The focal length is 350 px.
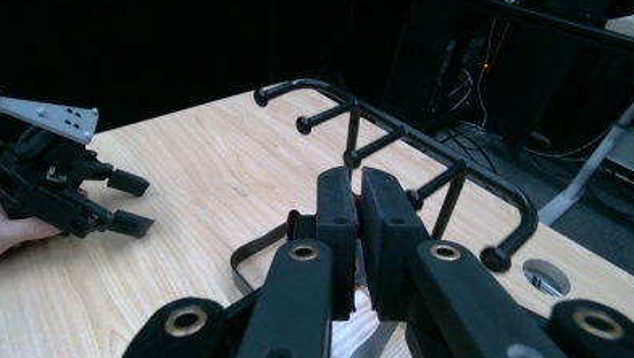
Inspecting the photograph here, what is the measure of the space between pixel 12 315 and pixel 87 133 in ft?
0.56

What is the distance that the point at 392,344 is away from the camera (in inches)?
11.82

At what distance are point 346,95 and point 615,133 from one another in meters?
1.49

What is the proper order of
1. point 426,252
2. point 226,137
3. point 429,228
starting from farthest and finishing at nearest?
point 226,137 → point 429,228 → point 426,252

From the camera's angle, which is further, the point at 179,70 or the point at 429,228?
the point at 179,70

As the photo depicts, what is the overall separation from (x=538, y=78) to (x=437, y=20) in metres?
0.48

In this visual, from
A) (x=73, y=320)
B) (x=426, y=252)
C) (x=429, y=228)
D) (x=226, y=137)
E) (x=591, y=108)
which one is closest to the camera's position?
(x=426, y=252)

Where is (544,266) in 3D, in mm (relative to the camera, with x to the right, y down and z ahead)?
(265, 103, 398)

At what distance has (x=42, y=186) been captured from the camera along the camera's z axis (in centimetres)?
30.9

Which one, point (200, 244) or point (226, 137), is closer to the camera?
point (200, 244)

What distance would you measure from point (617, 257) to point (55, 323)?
1.67 metres

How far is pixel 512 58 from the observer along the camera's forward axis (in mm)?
1685

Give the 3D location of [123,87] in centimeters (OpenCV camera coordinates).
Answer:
(-57.6, -27.1, 105.7)

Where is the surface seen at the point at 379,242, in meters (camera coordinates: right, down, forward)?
(0.014, 0.014, 0.077)

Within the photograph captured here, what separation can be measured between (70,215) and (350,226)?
330 mm

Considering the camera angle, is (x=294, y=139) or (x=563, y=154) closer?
(x=294, y=139)

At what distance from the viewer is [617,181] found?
1.66 m

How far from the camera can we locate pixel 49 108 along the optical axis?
0.30m

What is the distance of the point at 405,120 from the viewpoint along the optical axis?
1.73m

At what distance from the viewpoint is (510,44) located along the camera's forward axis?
1715 millimetres

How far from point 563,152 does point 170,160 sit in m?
1.91

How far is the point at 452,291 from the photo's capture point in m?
0.06

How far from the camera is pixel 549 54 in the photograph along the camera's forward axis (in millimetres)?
1369
